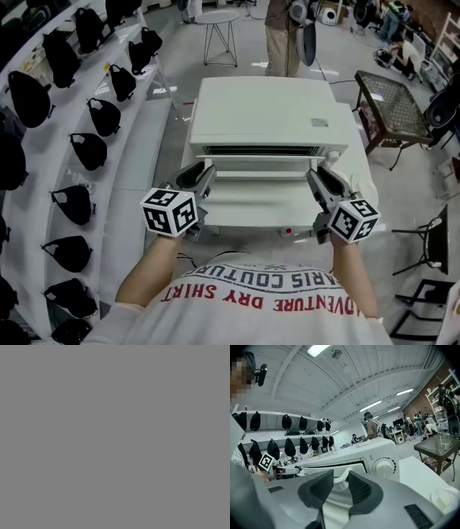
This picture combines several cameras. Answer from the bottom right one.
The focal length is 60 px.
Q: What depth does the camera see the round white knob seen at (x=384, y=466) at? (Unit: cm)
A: 10.1 cm, roughly.
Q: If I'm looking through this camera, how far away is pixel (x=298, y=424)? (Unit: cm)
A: About 107.7 cm from the camera.
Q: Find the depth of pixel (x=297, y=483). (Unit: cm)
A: 4.4 cm.
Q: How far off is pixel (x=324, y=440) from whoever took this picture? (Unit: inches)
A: 48.7 in.
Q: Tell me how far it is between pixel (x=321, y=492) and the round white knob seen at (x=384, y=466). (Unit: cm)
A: roughly 12.5 cm
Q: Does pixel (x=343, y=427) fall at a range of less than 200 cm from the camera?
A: Nope.
